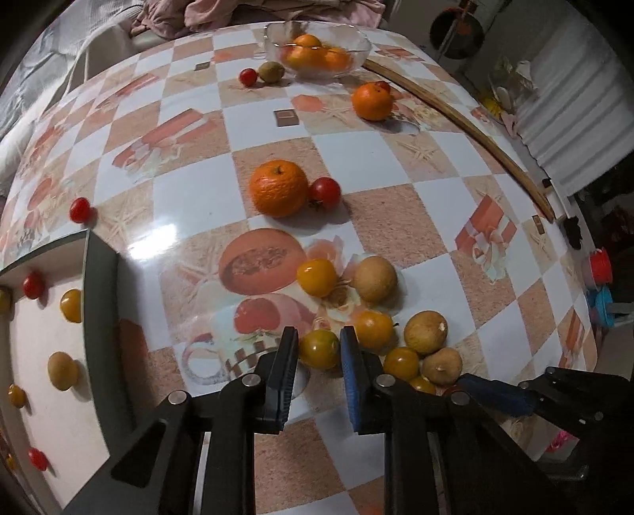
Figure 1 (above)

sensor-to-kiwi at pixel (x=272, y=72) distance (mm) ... 183
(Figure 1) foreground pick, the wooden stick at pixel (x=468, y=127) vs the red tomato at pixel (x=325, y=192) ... red tomato
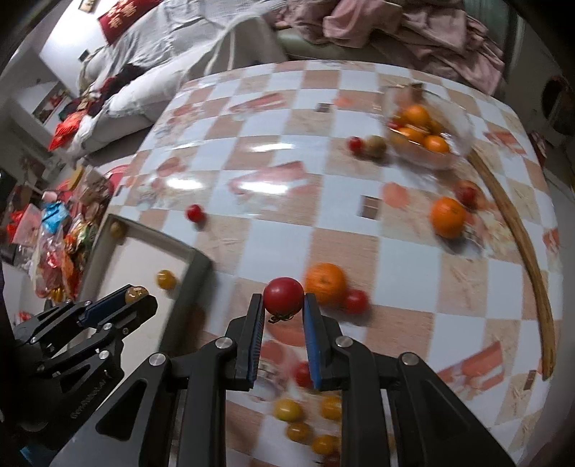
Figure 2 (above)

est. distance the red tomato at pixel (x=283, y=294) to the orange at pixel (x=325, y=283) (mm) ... 64
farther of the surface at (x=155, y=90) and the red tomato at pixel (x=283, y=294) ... surface at (x=155, y=90)
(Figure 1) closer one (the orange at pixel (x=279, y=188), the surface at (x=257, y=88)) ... orange at pixel (x=279, y=188)
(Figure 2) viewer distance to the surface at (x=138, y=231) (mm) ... 273
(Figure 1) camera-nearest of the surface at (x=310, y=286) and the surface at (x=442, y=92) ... surface at (x=310, y=286)
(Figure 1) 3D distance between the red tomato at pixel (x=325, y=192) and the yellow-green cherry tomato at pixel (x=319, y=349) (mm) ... 91
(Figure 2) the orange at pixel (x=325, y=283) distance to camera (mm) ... 165
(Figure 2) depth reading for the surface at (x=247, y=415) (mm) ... 165
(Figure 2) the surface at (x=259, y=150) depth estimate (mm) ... 267
